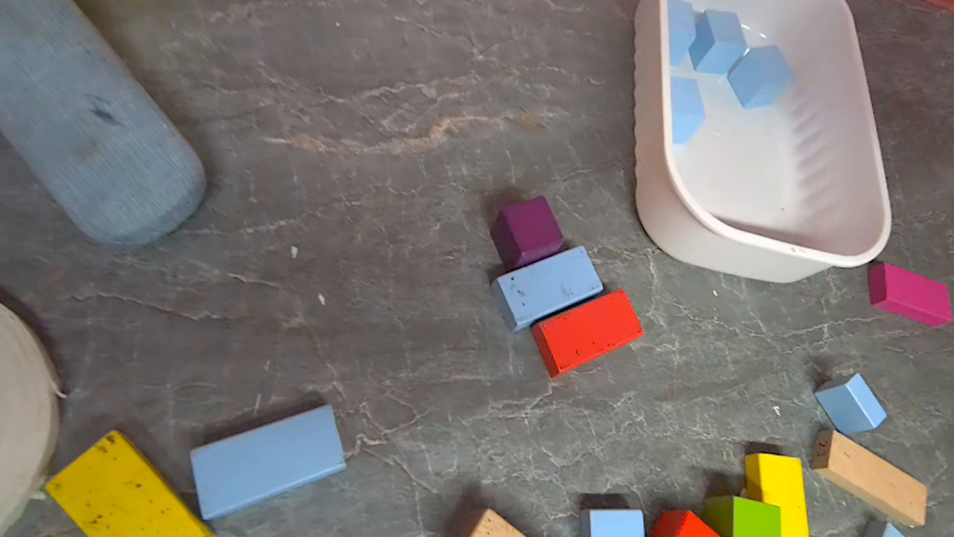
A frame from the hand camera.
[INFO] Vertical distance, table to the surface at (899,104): 0 centimeters
